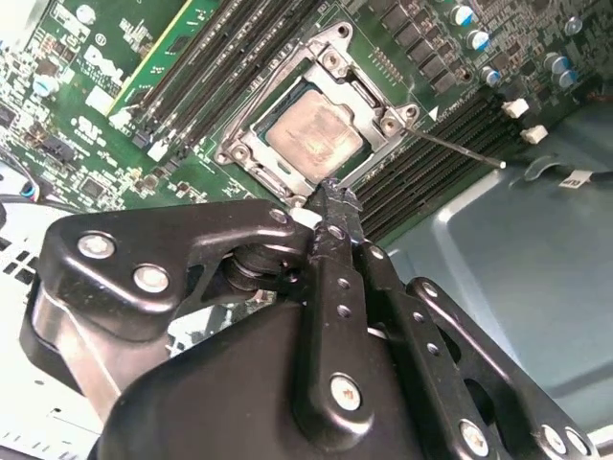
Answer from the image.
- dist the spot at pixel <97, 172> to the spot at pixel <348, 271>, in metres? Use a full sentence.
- The real-world distance between the spot at pixel <97, 172> and the spot at pixel <348, 271> is approximately 0.193 metres.
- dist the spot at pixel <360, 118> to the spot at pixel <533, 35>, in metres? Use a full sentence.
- The real-world distance between the spot at pixel <360, 118> and the spot at pixel <533, 35> is approximately 0.093 metres.
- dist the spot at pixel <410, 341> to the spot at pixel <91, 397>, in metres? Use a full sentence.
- The real-world distance between the spot at pixel <410, 341> and the spot at pixel <91, 397> is approximately 0.062 metres.
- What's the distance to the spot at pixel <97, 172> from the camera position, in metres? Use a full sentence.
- In camera coordinates, the spot at pixel <97, 172> has a depth of 0.228 metres.
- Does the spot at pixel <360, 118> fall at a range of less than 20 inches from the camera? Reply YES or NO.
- YES.
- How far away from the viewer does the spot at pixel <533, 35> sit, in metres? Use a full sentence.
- Relative to the camera, the spot at pixel <533, 35> sits at a depth of 0.186 metres.
